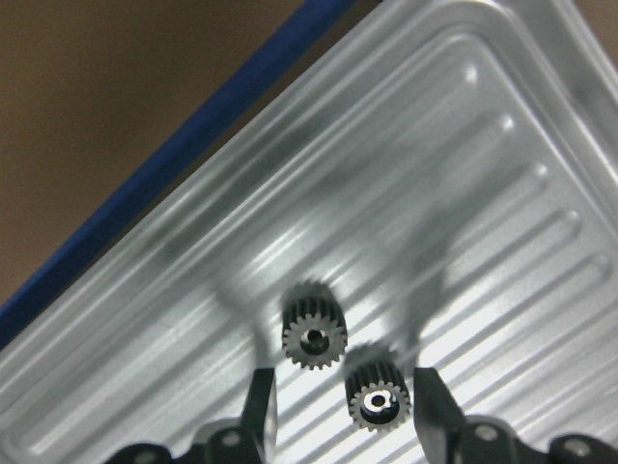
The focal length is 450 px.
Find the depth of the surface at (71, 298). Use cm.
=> The camera is 15.1 cm from the surface at (71, 298).
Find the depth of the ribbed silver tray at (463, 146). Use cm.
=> Roughly 13.9 cm.
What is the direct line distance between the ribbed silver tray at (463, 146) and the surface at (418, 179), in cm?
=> The distance is about 1.7 cm.
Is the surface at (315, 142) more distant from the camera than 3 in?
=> Yes.
